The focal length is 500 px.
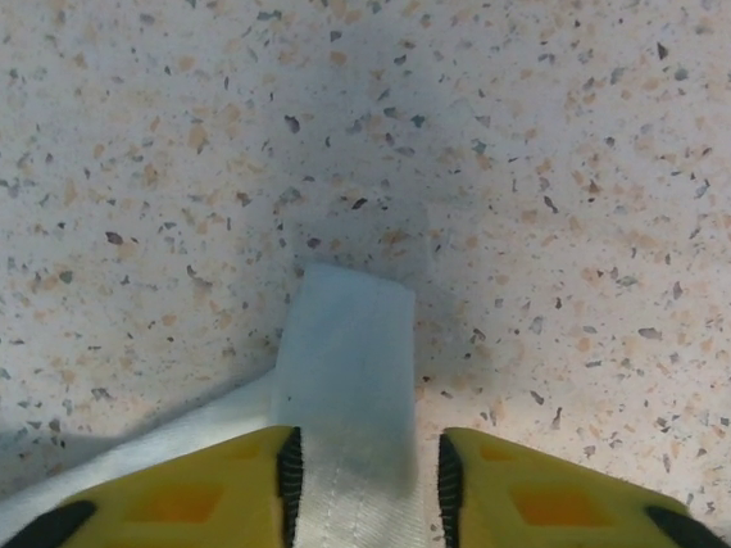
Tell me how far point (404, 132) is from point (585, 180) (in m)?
0.039

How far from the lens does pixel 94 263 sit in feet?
0.343

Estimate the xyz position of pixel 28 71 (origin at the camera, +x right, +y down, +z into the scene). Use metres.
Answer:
(-0.071, -0.042, 0.102)

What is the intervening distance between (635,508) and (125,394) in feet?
0.314

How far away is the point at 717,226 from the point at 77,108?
0.138 m

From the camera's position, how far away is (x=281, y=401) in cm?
9.9

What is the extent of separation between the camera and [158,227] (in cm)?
10.4

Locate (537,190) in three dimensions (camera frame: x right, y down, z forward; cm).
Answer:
(3.6, -1.8, 10.5)

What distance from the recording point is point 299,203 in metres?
0.104

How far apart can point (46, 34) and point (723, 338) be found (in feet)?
0.516

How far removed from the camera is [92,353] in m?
0.106

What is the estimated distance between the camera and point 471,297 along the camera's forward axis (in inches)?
4.17

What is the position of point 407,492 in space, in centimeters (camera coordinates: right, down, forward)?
(0.8, 4.3, 9.8)

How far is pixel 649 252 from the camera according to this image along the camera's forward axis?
106 millimetres

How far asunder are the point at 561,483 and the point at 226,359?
68mm

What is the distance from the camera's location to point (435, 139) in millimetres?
104

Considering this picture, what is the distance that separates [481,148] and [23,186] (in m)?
0.097

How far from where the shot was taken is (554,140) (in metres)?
0.104
